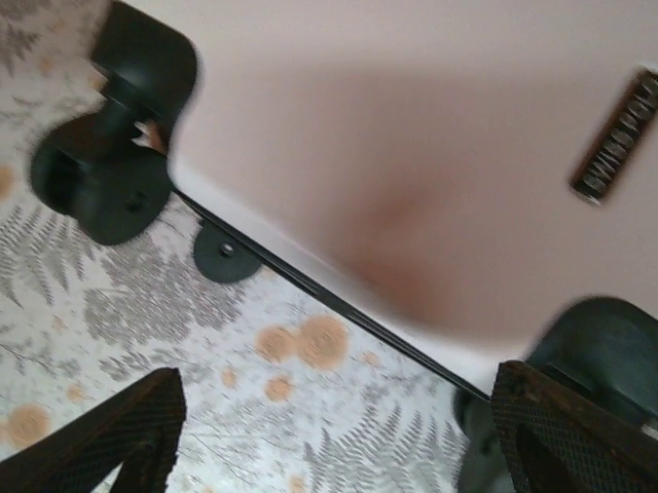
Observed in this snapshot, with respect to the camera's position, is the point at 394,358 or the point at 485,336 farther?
the point at 394,358

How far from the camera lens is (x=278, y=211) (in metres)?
0.155

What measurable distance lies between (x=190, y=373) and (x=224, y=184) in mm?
254

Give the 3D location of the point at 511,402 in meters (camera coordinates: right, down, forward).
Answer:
(0.039, 0.033, 0.086)

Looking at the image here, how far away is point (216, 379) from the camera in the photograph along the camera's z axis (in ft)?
1.154

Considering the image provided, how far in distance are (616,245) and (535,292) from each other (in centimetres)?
3.4

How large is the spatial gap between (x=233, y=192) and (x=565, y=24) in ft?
0.480

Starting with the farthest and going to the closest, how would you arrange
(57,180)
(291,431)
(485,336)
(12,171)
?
1. (12,171)
2. (291,431)
3. (57,180)
4. (485,336)

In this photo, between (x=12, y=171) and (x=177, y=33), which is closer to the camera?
(x=177, y=33)

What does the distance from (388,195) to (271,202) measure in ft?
0.147

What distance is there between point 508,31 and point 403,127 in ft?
0.189

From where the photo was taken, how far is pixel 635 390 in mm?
134

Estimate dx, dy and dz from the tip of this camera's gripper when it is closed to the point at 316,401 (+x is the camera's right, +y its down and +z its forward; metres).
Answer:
(-0.014, 0.097, 0.247)

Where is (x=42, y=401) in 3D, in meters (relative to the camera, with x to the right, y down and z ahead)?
(-0.263, 0.138, 0.362)

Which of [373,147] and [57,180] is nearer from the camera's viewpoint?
[373,147]

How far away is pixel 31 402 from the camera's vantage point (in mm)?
362

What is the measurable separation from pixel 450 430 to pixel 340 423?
91 mm

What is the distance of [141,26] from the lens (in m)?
0.166

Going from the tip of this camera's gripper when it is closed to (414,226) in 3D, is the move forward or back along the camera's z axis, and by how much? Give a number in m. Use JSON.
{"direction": "forward", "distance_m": 0.056}

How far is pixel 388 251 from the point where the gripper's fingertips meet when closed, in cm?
6.8

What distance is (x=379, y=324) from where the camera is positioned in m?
0.159

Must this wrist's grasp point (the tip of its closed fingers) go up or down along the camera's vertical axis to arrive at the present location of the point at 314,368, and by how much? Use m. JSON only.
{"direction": "down", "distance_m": 0.070}

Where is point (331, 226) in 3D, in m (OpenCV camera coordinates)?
(0.000, -0.009, 0.153)

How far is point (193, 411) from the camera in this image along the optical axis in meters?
0.350

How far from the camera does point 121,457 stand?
70 mm

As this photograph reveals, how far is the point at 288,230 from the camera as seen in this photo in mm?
155

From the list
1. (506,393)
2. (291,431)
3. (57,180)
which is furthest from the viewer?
(291,431)
